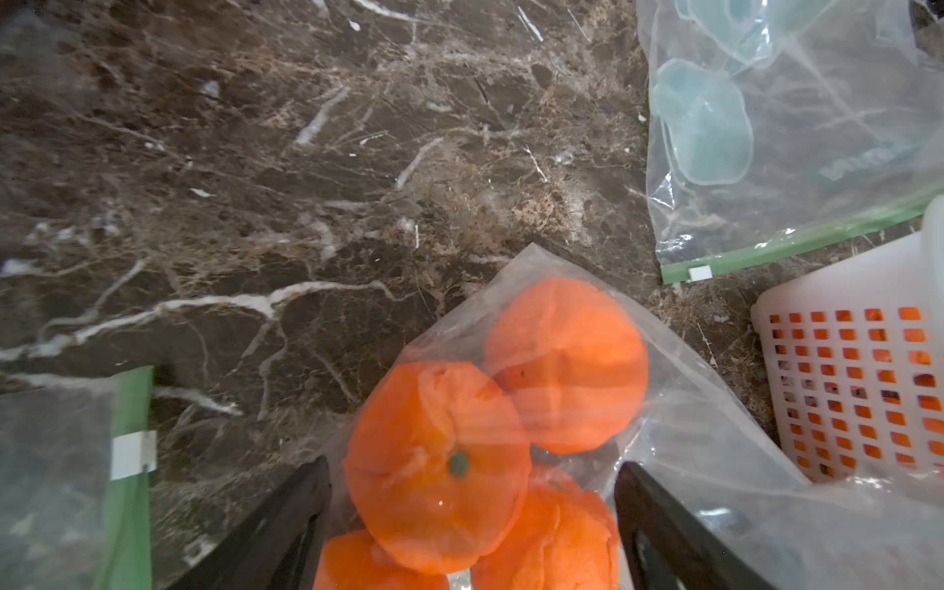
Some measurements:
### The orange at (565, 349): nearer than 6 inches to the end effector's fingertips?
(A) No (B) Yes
B

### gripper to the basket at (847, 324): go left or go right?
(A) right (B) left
A

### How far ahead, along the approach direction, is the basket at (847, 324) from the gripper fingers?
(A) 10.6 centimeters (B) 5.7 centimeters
A

